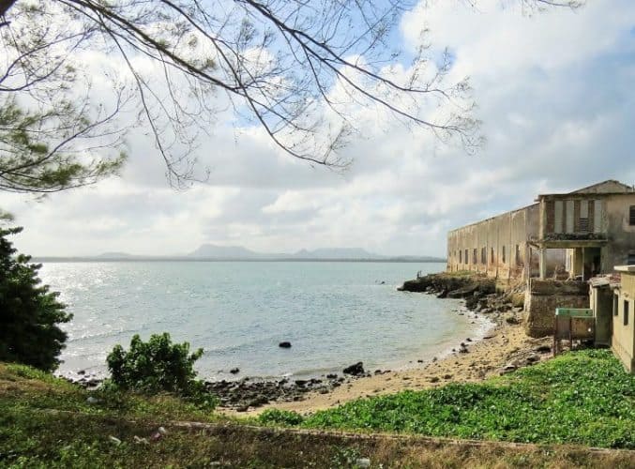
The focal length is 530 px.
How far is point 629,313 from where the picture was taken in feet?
37.7

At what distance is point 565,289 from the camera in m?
19.8

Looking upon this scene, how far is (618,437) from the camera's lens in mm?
6023

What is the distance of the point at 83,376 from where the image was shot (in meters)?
20.6

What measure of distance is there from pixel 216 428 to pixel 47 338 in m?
7.91

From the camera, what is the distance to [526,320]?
69.3ft

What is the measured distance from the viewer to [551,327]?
66.2 ft

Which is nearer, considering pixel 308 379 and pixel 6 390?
pixel 6 390

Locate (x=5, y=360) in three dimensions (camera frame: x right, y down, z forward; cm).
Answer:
(-600, 242, 1023)

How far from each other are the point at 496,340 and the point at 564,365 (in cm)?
1089

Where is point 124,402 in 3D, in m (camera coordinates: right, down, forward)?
(-2.38, 2.08, 6.57)

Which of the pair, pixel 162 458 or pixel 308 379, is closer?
pixel 162 458

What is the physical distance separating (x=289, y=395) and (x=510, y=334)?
11549mm

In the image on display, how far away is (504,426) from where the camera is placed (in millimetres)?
6859

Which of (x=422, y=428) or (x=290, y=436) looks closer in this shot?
(x=290, y=436)

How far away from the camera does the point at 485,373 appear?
15484mm

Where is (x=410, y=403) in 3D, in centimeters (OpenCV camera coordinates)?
(151, 276, 868)

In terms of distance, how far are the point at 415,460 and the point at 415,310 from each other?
35.7 meters

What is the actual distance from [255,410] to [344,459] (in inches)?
426

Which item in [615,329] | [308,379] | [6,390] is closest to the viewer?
[6,390]

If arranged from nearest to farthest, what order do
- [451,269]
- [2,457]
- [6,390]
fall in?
[2,457] < [6,390] < [451,269]

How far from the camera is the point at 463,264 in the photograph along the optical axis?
5847 cm

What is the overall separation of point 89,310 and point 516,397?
143 ft
